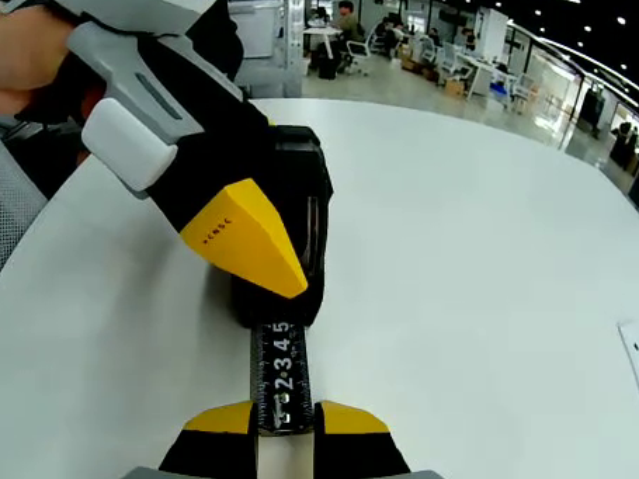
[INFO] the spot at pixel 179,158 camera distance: 9.1 cm
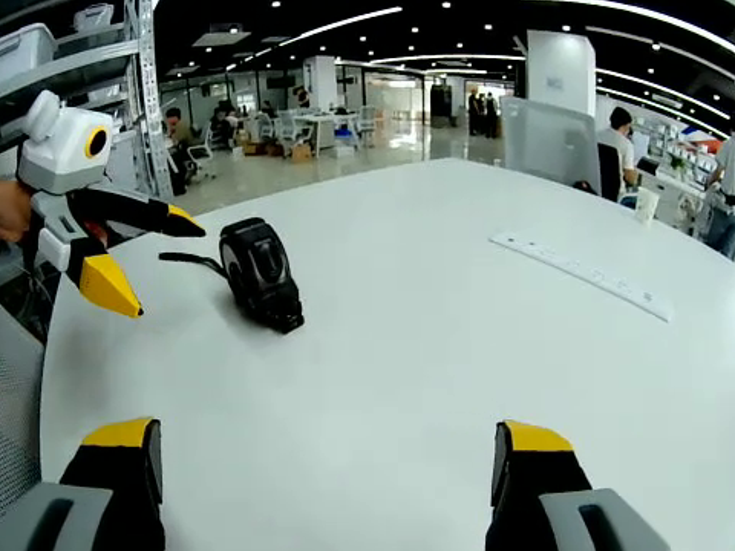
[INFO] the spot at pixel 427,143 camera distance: 451.2 cm
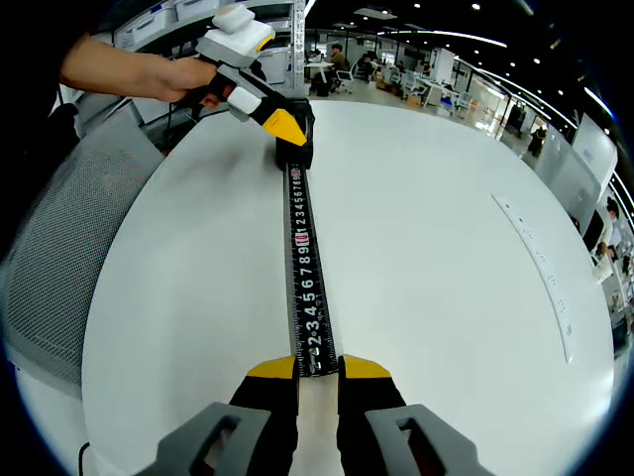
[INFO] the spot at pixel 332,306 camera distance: 14.8 cm
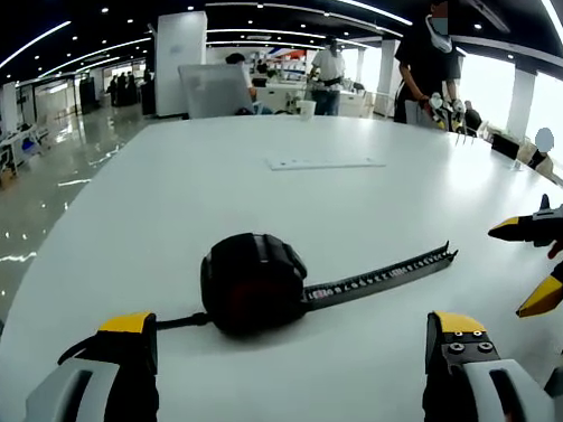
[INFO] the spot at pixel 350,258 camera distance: 29.0 cm
